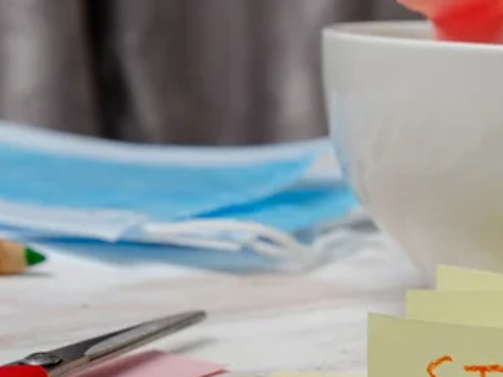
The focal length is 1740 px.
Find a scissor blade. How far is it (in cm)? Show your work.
Pixel: (107, 347)
Opposite edges: (18, 363), (204, 313)
Span in the image = √((204 - 18)² + (363 - 313)²) = 193 px
True span ≈ 5.8 cm
Distance = focal length × true span / span in the image = 1740 × 5.8 / 193 = 52.3 cm
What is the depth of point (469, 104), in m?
0.537
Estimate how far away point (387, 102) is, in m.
0.563
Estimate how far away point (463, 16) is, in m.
0.604
